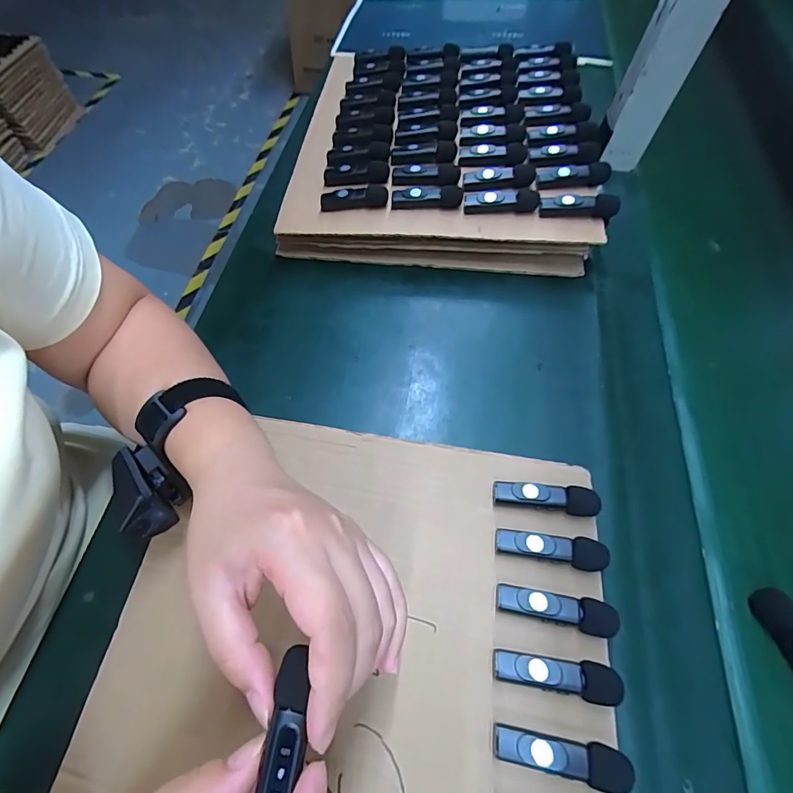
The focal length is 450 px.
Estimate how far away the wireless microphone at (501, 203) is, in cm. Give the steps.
Edges: (463, 202), (539, 201)
True size across the line of sight: about 6.9 cm
Size in the image = sqrt((539 - 463)^2 + (202 - 201)^2) = 76 px
Distance from the camera = focal length * true size / size in the image = 450 * 6.9 / 76 = 40.9 cm
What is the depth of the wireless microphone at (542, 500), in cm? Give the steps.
Edges: (492, 491), (601, 505)
True size across the line of sight: about 7.4 cm
Size in the image = sqrt((601 - 492)^2 + (505 - 491)^2) = 110 px
Distance from the camera = focal length * true size / size in the image = 450 * 7.4 / 110 = 30.3 cm
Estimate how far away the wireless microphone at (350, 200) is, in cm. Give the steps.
Edges: (320, 200), (388, 196)
True size across the line of sight: about 6.5 cm
Size in the image = sqrt((388 - 320)^2 + (200 - 196)^2) = 68 px
Distance from the camera = focal length * true size / size in the image = 450 * 6.5 / 68 = 43.0 cm
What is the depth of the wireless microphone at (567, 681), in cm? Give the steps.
Edges: (493, 658), (624, 690)
True size across the line of sight: about 7.6 cm
Size in the image = sqrt((624 - 493)^2 + (690 - 658)^2) = 135 px
Distance from the camera = focal length * true size / size in the image = 450 * 7.6 / 135 = 25.3 cm
